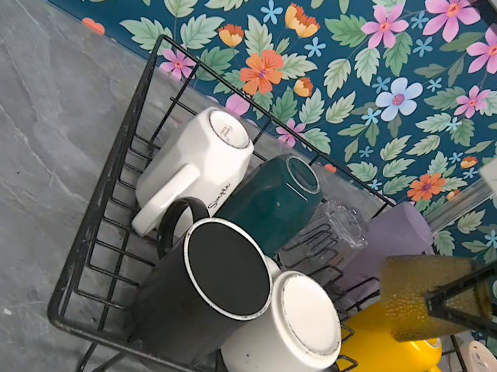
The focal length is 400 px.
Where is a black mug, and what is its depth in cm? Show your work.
Location: (203, 292)
Endpoints: (153, 269), (267, 308)
Size in pixels = √((267 − 153)² + (308 − 269)²) = 120 px
Physical size ≈ 8.8 cm
Distance = focal length × physical size / size in pixels = 400 × 8.8 / 120 = 29.3 cm
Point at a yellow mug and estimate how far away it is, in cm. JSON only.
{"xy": [387, 359], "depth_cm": 42.1}
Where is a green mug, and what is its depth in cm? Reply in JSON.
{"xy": [272, 205], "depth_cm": 40.4}
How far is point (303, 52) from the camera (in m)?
0.67
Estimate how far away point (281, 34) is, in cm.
64.6
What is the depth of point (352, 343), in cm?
44.9
